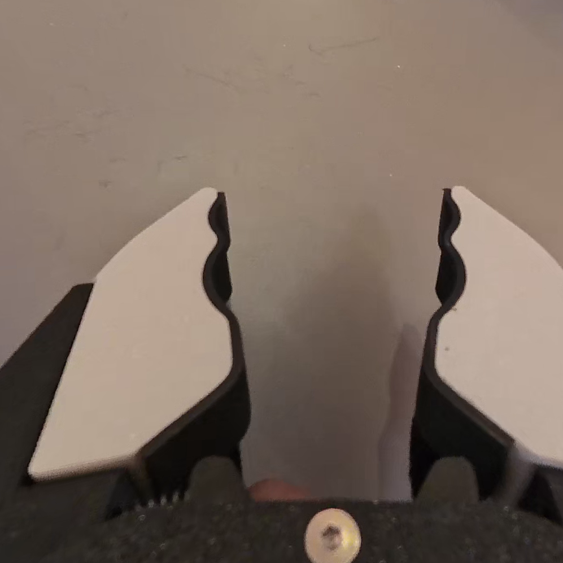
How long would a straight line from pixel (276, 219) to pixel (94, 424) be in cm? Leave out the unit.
13.0

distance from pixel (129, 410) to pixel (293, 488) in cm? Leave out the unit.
10.5

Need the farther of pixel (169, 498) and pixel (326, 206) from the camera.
pixel (326, 206)

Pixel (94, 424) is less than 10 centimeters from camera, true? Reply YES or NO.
YES

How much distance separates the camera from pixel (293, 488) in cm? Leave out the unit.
16.2

